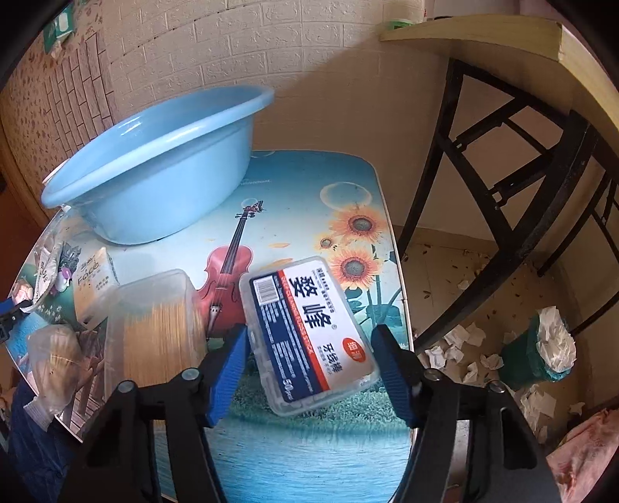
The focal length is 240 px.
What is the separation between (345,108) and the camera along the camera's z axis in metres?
0.535

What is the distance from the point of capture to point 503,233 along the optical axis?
249mm

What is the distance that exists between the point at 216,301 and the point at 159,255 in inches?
3.04

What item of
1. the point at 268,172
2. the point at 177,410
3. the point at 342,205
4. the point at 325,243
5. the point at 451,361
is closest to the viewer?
the point at 177,410

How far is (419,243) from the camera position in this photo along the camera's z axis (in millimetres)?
905

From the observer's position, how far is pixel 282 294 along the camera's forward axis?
0.124 metres

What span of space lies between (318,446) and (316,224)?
156 millimetres

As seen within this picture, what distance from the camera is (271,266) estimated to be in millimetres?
163

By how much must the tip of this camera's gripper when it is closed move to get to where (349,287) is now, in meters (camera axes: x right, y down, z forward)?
(0.025, -0.023, 0.022)

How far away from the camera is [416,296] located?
2.514ft

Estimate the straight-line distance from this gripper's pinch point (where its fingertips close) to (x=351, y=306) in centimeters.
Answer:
3.0

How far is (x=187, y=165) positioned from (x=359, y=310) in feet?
0.482

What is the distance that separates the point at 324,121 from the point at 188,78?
44.0 cm

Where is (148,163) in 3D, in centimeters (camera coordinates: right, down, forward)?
(-9.6, -6.1, 10.6)

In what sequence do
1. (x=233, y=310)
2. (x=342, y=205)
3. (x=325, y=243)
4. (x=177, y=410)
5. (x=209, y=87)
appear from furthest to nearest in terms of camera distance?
(x=209, y=87) > (x=342, y=205) > (x=325, y=243) > (x=233, y=310) > (x=177, y=410)

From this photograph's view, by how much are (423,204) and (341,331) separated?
64.8 cm

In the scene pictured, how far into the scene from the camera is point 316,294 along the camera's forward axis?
0.403ft

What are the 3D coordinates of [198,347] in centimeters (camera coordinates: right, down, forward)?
(-5.8, 4.2, 10.9)

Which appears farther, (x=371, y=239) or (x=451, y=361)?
(x=451, y=361)

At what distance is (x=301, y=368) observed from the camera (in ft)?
0.320

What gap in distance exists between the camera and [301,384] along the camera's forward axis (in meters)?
0.094

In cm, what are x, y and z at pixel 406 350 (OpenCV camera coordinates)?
(3.9, 3.5, 8.6)

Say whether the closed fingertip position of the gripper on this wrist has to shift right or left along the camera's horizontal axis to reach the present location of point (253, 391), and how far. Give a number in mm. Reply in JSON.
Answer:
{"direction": "left", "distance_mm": 31}

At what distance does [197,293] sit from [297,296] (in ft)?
0.245

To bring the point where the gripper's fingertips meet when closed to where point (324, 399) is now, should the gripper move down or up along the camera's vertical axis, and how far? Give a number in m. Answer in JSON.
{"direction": "down", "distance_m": 0.021}

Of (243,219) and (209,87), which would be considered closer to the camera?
(243,219)
